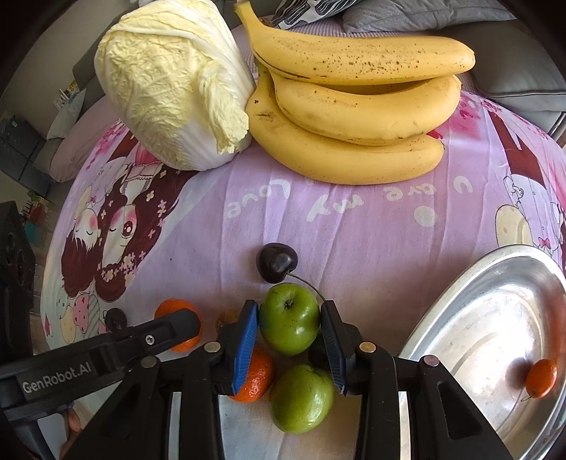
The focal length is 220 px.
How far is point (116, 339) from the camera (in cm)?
7.3
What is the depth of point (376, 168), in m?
0.14
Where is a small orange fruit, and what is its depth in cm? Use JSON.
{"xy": [260, 377], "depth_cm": 11.4}
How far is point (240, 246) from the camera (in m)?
0.16
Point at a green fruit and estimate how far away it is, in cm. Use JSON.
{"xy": [289, 313], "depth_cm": 10.7}
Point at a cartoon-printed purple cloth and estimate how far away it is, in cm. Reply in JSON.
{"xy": [144, 232], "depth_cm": 19.8}
